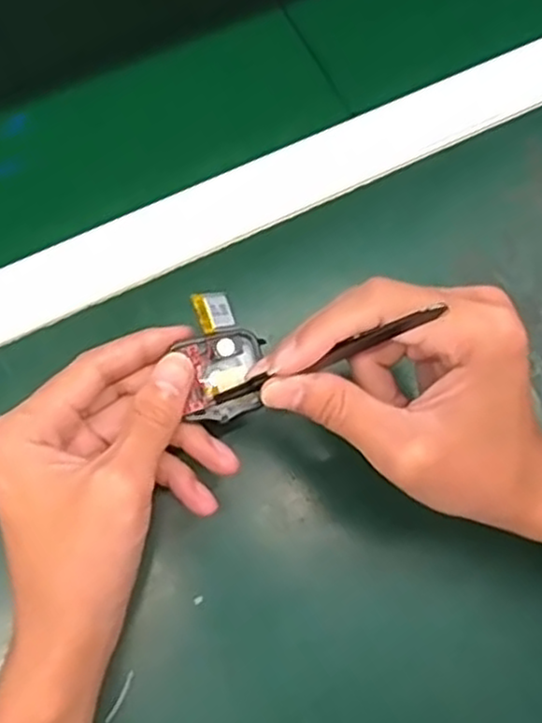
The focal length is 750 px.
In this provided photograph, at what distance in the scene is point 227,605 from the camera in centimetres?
36.4

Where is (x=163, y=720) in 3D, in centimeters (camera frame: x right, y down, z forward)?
(-5.0, 15.8, 35.0)

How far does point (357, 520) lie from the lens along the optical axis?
1.257 ft

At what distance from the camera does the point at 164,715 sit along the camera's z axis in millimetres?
351

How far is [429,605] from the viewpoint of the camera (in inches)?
14.82

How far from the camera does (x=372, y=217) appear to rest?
0.416 m

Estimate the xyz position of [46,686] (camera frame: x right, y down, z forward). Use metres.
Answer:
(-0.084, 0.118, 0.285)

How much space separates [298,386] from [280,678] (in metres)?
0.143

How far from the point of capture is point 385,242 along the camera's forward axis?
0.416 metres

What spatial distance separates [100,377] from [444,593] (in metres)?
0.196

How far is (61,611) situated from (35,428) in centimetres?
6.9

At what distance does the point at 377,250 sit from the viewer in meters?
0.416

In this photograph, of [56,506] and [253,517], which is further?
[253,517]

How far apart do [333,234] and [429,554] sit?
172 mm

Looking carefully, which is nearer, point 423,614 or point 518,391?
point 518,391

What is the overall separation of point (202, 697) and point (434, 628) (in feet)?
0.369

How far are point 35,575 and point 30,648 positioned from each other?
0.026 metres

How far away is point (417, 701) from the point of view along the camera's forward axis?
0.363m

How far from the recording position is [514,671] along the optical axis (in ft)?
1.211

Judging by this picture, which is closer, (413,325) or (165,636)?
(413,325)

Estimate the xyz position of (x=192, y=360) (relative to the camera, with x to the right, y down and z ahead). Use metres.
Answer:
(-0.036, -0.002, 0.330)
